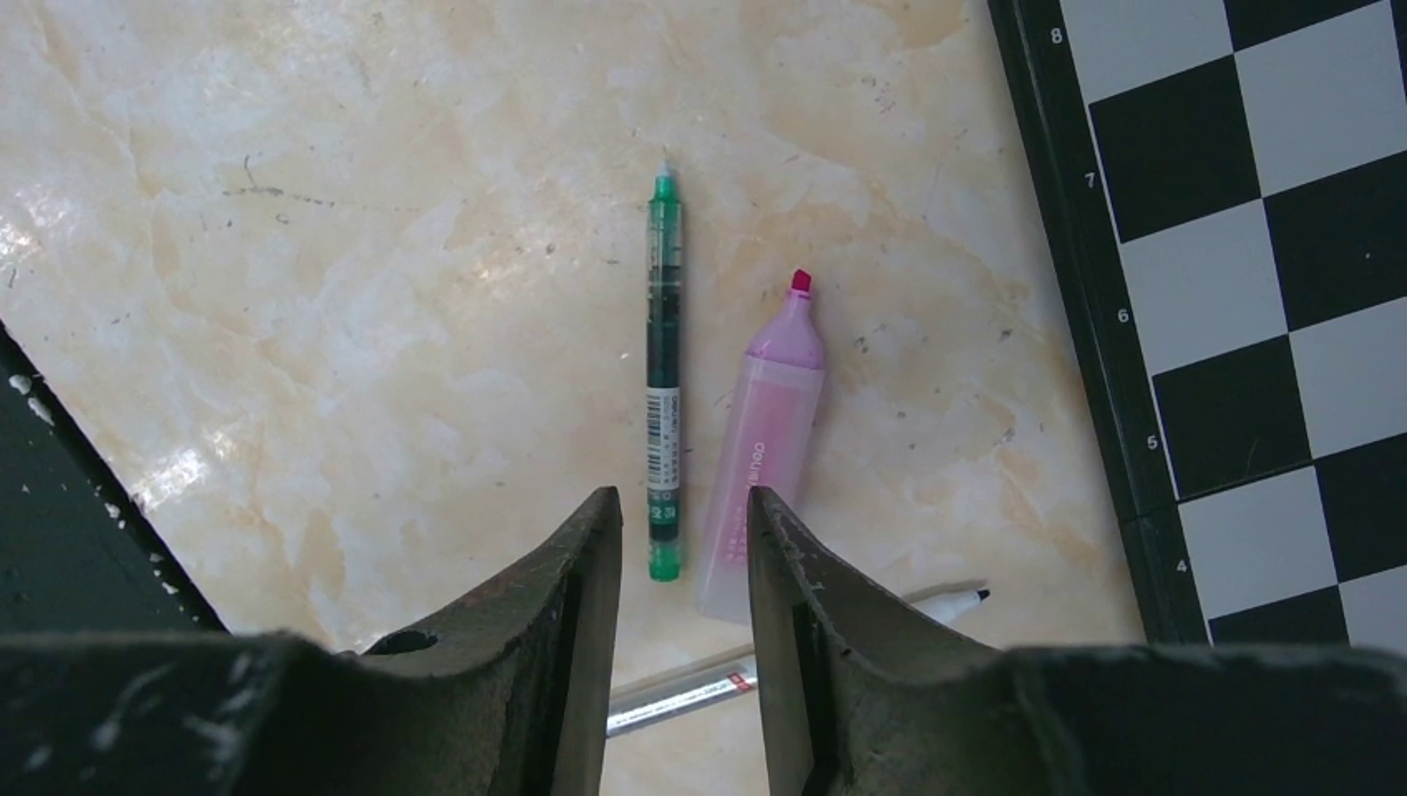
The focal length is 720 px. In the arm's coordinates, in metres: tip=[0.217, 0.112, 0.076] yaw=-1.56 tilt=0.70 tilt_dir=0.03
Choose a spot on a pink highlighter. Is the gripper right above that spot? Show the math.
Pink highlighter: pixel (783, 360)
Going straight down, the gripper lands at: (692, 435)
Gap right in the image ≈ 0.025 m
Gap up in the image ≈ 0.024 m
Image right, in the arm's axes = (cos(yaw), sin(yaw)) = (cos(-1.56), sin(-1.56)) = (0.011, -1.000)
Image up, in the arm's axes = (-sin(yaw), cos(yaw)) = (1.000, 0.011)
Move = gap right * image right + gap up * image up = 0.025 * (0.011, -1.000) + 0.024 * (1.000, 0.011) = (0.024, -0.025) m
Goal = tip + move = (0.217, 0.112) + (0.024, -0.025) = (0.241, 0.087) m
Distance to move = sqrt(0.024^2 + (-0.025)^2) = 0.035 m
Lined up (within 0.02 m)? 0.035 >= 0.02, so no
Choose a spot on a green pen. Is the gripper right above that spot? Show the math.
Green pen: pixel (666, 211)
Going straight down, the gripper lands at: (692, 435)
Gap right in the image ≈ -0.007 m
Gap up in the image ≈ 0.064 m
Image right, in the arm's axes = (cos(yaw), sin(yaw)) = (cos(-1.56), sin(-1.56)) = (0.011, -1.000)
Image up, in the arm's axes = (-sin(yaw), cos(yaw)) = (1.000, 0.011)
Move = gap right * image right + gap up * image up = -0.007 * (0.011, -1.000) + 0.064 * (1.000, 0.011) = (0.064, 0.008) m
Goal = tip + move = (0.217, 0.112) + (0.064, 0.008) = (0.281, 0.120) m
Distance to move = sqrt(0.064^2 + 0.008^2) = 0.064 m
Lined up (within 0.02 m)? 0.064 >= 0.02, so no
